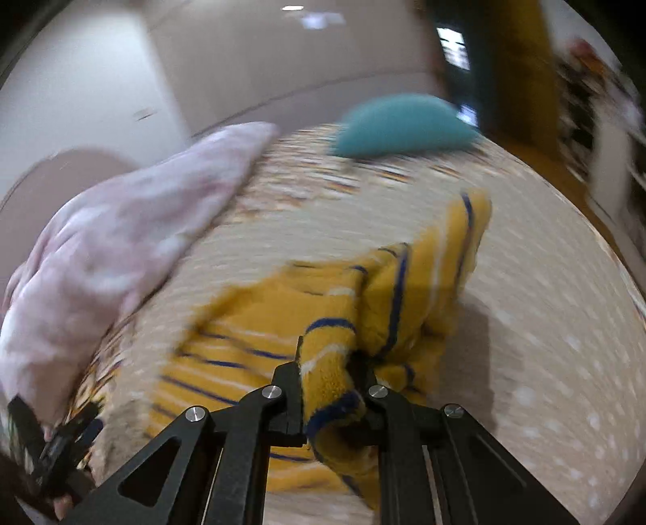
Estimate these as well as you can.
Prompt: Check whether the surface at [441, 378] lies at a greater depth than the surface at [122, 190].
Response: nope

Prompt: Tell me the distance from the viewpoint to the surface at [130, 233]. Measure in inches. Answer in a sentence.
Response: The camera is 16.7 in from the surface at [130, 233].

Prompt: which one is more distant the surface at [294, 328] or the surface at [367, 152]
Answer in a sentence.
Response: That would be the surface at [367, 152].

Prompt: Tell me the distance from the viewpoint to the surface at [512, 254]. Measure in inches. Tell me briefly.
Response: Roughly 10.5 in from the viewpoint.

